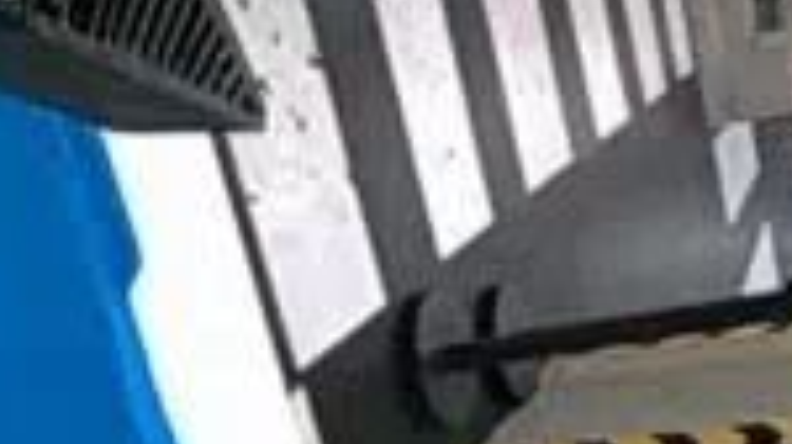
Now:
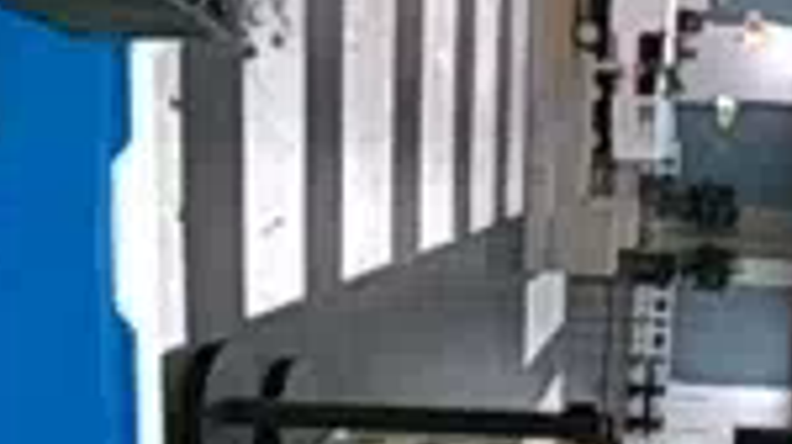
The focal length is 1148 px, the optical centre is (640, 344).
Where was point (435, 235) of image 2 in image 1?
[611, 118]
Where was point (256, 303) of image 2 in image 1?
[447, 242]
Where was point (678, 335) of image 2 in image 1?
out of view
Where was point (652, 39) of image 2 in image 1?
out of view
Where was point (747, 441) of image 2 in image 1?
out of view
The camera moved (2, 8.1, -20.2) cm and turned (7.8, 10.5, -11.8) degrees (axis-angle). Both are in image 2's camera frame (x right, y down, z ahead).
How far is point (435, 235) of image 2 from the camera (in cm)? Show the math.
Match in image 1: (611, 118)
Lens distortion: small
Without the rotation = (611, 118) rotated by (-7.8, -10.5, 11.8) degrees = (432, 251)
Shift in y = 251 - 235 = 16 px
Pixels from centre = 251 - 344 = -93 px
Depth = (focal length * move down - pixels from centre * move ahead) / shift = (1148 * 8.1 - (-93) * (-20.2)) / 16 = (9298.8 - 1878.6) / 16 = 7420.2 / 16 = 463.8 cm
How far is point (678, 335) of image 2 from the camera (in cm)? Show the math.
Match in image 1: out of view, so can't triangulate
Estimated depth ≈ 967.3 cm
